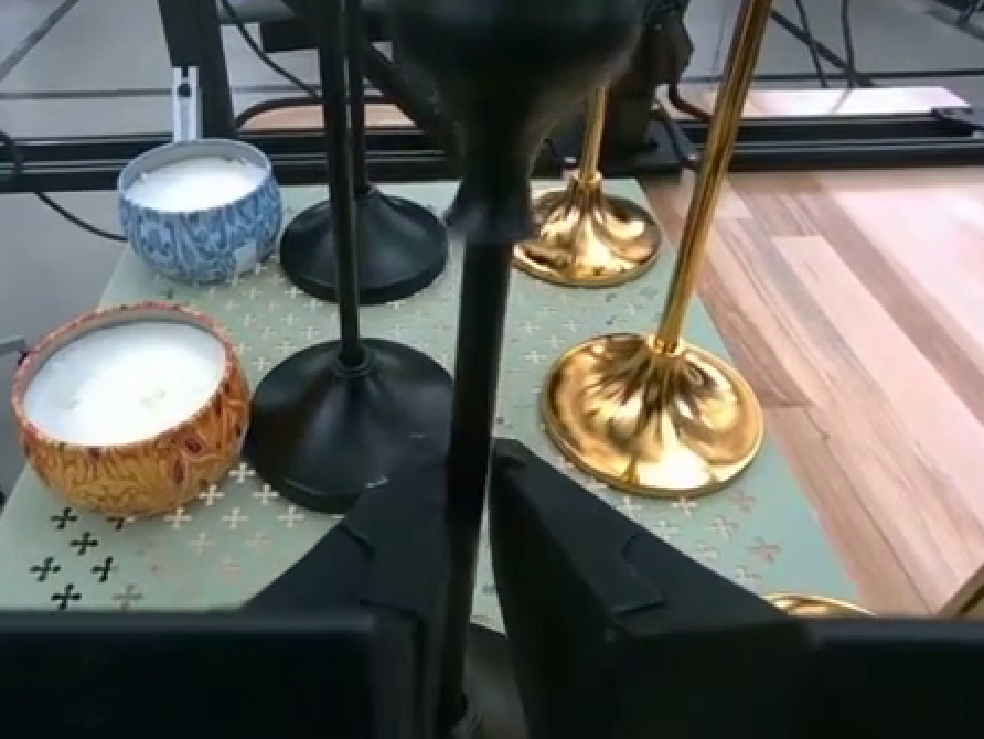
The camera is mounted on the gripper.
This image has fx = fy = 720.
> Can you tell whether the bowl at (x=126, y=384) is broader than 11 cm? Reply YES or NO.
NO.
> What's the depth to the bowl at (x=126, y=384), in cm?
Approximately 19.9 cm.
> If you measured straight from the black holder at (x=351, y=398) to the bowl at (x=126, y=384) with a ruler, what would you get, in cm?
Approximately 6.3 cm.
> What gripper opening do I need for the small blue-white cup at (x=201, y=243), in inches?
Approximately 2.3 in.
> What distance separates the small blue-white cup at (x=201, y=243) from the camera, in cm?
Approximately 26.1 cm.
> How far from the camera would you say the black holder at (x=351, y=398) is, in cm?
Approximately 20.7 cm.
